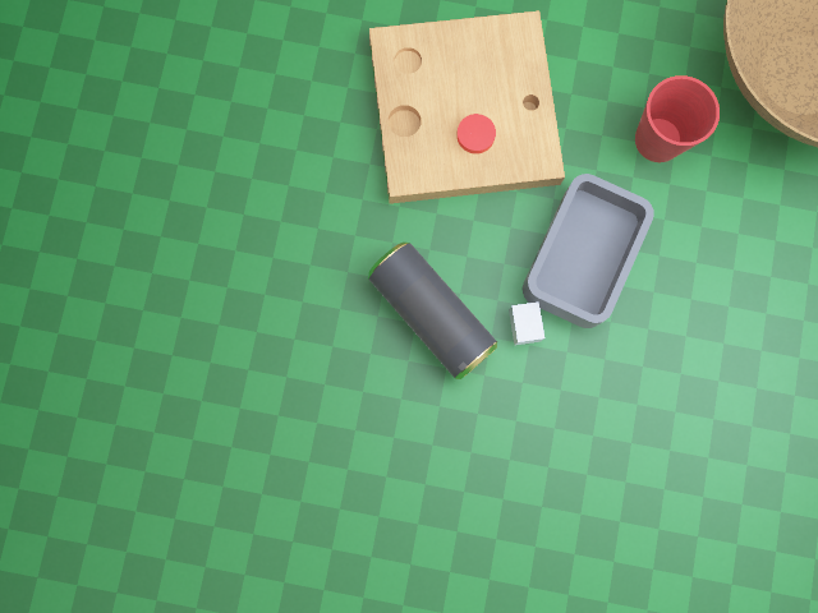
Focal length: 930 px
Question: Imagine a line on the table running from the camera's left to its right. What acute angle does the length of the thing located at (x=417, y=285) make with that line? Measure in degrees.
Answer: 49 degrees.

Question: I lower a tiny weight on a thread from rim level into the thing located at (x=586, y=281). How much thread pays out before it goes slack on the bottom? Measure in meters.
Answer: 0.031 m.

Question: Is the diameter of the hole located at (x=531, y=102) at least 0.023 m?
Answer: No.

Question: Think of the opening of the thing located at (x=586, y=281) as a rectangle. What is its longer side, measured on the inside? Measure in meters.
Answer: 0.118 m.

